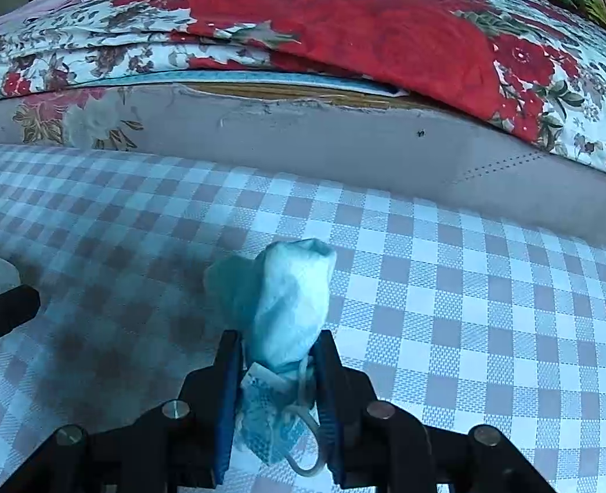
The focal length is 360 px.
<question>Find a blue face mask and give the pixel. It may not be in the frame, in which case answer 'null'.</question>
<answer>(x=287, y=309)</answer>
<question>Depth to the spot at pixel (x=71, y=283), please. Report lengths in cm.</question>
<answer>17.0 centimetres</answer>
